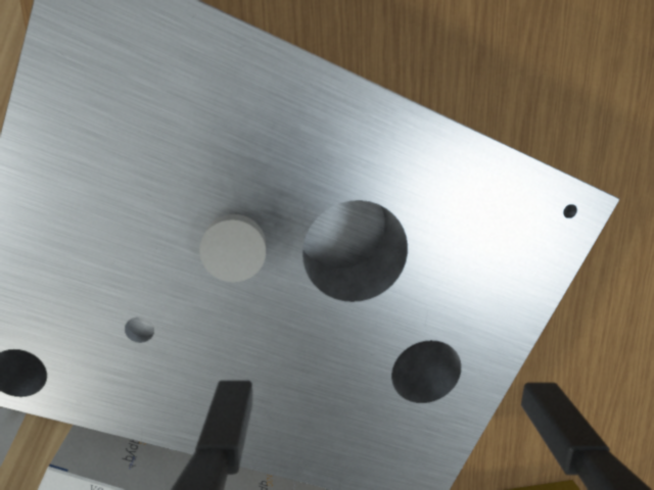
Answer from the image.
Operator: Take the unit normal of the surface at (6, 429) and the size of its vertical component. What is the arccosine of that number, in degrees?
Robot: 69°
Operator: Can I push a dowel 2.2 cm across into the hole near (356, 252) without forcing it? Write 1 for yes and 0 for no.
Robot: 1
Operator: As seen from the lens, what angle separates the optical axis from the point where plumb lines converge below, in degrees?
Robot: 19°
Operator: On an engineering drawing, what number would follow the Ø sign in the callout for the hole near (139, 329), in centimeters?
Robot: 1.1 cm
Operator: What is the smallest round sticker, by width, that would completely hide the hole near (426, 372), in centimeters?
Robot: 3.0 cm
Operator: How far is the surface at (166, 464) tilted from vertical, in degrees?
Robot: 0°
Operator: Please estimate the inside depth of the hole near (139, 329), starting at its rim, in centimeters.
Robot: 0.5 cm
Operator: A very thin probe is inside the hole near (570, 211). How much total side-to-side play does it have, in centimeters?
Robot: 0.6 cm
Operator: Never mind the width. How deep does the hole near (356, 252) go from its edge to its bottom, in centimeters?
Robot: 3.8 cm
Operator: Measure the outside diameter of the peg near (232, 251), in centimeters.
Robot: 2.3 cm
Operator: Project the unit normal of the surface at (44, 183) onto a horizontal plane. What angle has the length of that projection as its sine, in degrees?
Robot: 0°
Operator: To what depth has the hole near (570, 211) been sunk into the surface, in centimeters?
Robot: 0.6 cm
